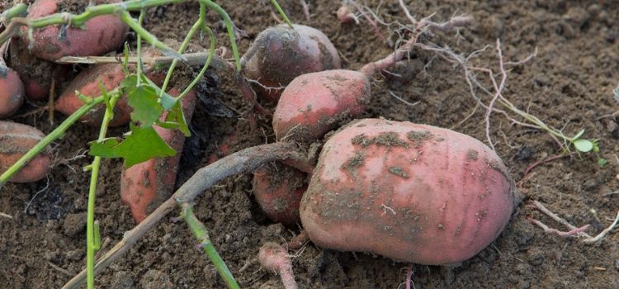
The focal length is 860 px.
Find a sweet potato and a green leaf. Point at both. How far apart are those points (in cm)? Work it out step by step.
Sweet potato: pixel (406, 193), depth ≈ 67.1 cm
Green leaf: pixel (133, 147), depth ≈ 64.0 cm
Difference across the image ≈ 21.0 cm
Depth difference = 67.1 - 64.0 = 3.1 cm
Straight-line distance = √(difference across the image² + depth difference²) = √(21.0² + 3.1²) = 21.2 cm
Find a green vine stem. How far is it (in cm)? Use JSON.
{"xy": [205, 64], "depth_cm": 70.1}
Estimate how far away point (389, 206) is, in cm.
67.1
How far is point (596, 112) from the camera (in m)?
0.854
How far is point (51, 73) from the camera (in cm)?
79.0
